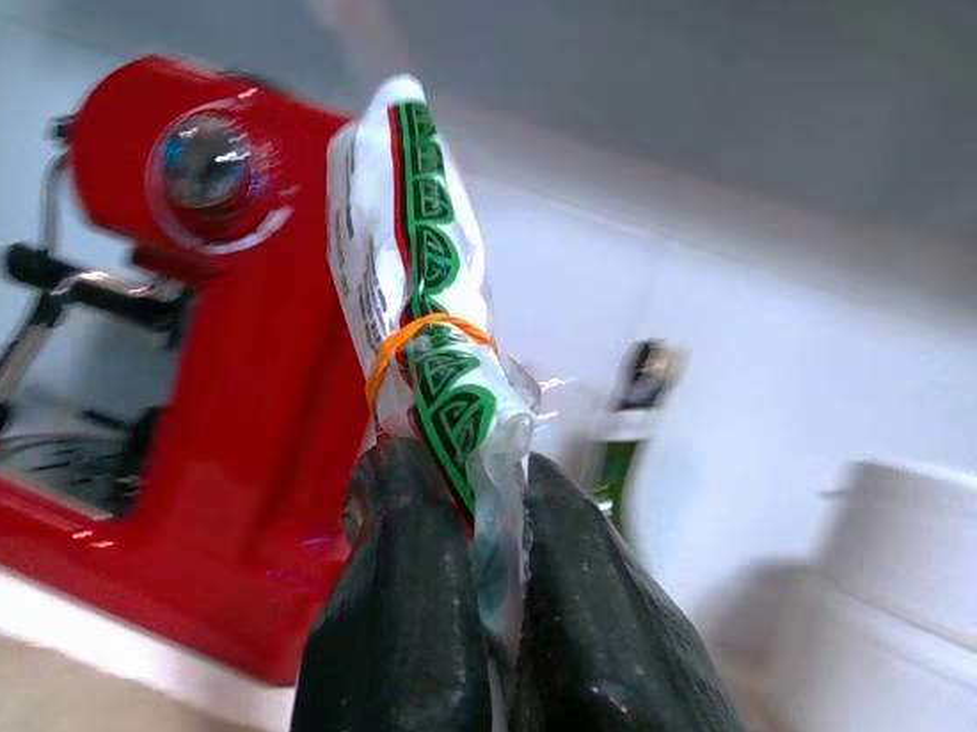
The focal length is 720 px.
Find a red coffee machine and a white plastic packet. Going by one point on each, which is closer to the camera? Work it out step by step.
Red coffee machine: at (189, 521), depth ≈ 35.9 cm
White plastic packet: at (405, 246), depth ≈ 12.1 cm
Depths: 12.1 < 35.9
Closer to the camera: white plastic packet
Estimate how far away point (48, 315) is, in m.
0.41
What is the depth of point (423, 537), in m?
0.07
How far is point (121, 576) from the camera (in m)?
0.36
